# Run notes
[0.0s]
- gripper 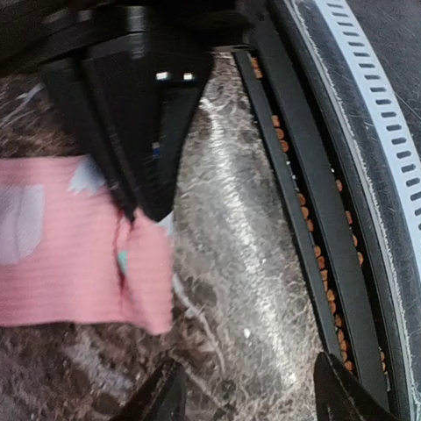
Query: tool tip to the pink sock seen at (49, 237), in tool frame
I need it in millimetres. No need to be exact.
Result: The move is 97 mm to the left, 25 mm up and 46 mm forward.
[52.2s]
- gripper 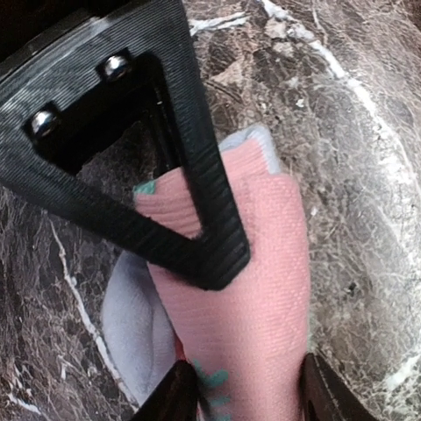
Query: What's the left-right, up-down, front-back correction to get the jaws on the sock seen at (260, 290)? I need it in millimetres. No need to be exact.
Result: Move 2 mm to the right, 34 mm up and 3 mm forward.
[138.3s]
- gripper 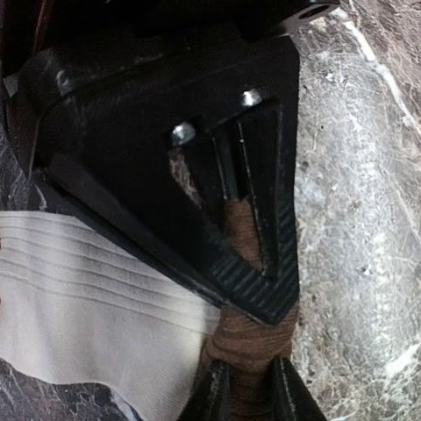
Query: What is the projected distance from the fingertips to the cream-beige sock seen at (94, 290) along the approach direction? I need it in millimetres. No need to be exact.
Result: Still 27 mm.
